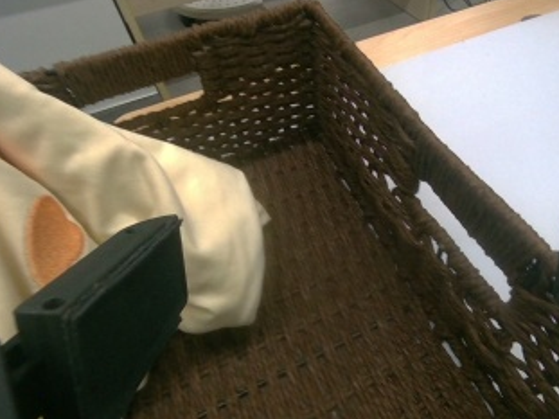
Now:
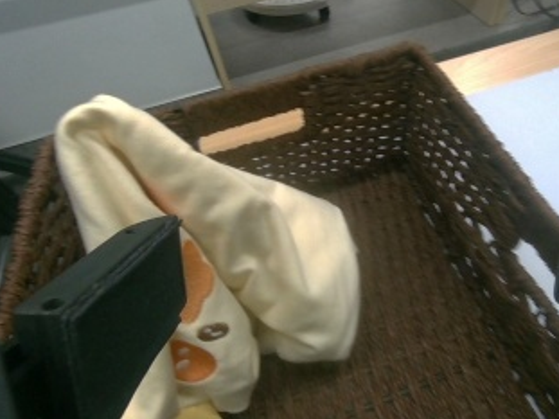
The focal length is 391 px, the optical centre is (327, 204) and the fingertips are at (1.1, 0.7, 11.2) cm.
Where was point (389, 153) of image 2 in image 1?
[303, 123]
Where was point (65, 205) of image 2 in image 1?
out of view
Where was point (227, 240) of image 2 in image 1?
[95, 195]
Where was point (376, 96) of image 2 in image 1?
[278, 58]
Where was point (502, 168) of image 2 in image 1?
[392, 107]
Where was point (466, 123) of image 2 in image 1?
[358, 69]
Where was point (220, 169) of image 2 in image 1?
[76, 114]
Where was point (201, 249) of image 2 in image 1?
[64, 206]
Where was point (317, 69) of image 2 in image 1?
[207, 27]
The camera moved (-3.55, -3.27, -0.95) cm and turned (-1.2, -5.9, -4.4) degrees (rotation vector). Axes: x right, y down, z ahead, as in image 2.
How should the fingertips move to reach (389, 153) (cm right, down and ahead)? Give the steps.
Match in image 1: (303, 123)
Lens distortion: small
With the camera's turn undone = (303, 123) rotated by (1.2, 5.9, 4.4) degrees = (350, 114)
Parallax in x = 350 - 389 = -39 px
Pixels from centre = 350 - 327 = 23 px
Depth = (focal length * move right - pixels from centre * move ahead) / parallax = (391 * (-3.55) - 23 * (-0.95)) / (-39) = (-1388.05 - (-21.85)) / (-39) = -1366.2 / (-39) = 35.0 cm
Right of the camera = (x - centre x) * depth / focal length = (389 - 327) * 35.0 / 391 = 5.5 cm
Down from the camera = (y - centre y) * depth / focal length = (153 - 204) * 35.0 / 391 = -4.6 cm
Offset = (right, down, depth) - fingertips = (5.5, -4.6, 35.0) - (1.1, 0.7, 11.2) = (4.4, -5.3, 23.8) cm
Between the fingers? no
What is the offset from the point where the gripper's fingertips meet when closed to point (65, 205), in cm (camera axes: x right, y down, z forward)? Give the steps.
Match in image 1: out of view, so can't triangulate
Depth: about 23.6 cm
Right of the camera: about -16.0 cm
Down from the camera: about 0.1 cm
Offset = (right, down, depth) - fingertips = (-16.0, 0.1, 23.6) - (1.1, 0.7, 11.2) = (-17.1, -0.6, 12.4) cm
Between the fingers? no
